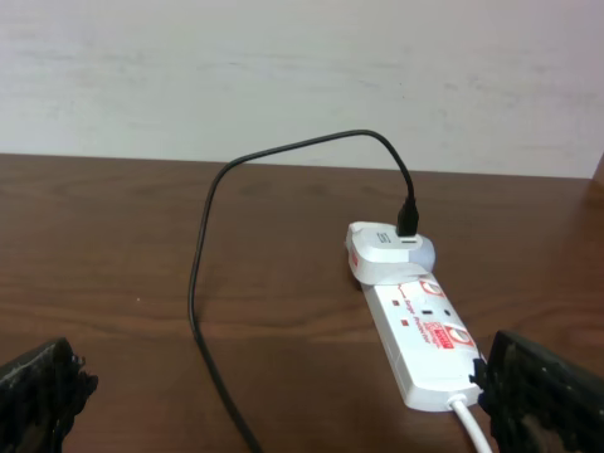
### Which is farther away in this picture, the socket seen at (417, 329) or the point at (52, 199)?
The point at (52, 199) is further.

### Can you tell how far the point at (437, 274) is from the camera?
Around 417 mm.

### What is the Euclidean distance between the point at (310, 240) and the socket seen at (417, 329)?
They're about 161 mm apart.

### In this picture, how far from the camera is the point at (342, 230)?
The point at (342, 230) sits about 459 mm away.

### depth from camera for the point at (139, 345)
It's 294 mm away.

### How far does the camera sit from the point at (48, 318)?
It's roughly 308 mm from the lens.

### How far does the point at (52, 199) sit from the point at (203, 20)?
About 292 mm, straight-line.

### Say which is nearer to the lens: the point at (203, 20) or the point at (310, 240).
The point at (310, 240) is nearer.

